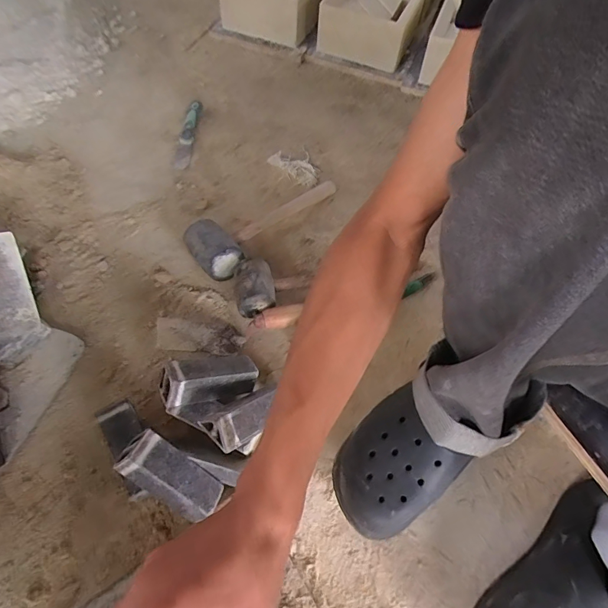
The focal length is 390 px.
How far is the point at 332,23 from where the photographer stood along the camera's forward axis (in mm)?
960

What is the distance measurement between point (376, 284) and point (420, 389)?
0.165m

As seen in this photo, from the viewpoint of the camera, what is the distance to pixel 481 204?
177 mm

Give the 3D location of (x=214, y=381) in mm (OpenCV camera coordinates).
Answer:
(-110, 95, 478)

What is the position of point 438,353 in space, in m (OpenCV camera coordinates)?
(0.146, 0.054, 0.422)

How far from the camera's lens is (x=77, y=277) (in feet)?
2.069

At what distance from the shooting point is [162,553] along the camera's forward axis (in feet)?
0.797

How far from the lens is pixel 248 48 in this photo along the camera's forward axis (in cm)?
97.9

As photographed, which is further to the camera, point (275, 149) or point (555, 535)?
point (275, 149)

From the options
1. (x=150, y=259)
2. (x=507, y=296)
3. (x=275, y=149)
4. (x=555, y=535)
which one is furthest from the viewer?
(x=275, y=149)

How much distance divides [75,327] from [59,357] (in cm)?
5.0

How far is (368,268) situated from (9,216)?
2.205 ft

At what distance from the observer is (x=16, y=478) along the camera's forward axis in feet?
1.565

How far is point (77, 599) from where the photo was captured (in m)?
0.422

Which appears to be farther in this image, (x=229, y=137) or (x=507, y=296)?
(x=229, y=137)

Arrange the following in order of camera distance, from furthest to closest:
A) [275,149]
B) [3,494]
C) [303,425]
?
1. [275,149]
2. [3,494]
3. [303,425]

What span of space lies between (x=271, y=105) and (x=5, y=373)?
751mm

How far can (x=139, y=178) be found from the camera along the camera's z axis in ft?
2.487

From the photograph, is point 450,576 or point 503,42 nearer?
point 503,42

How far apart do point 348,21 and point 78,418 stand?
104.1cm

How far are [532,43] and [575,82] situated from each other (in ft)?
0.087

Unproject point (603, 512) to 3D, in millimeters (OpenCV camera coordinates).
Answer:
(316, 219, 410)

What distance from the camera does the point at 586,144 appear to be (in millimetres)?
125
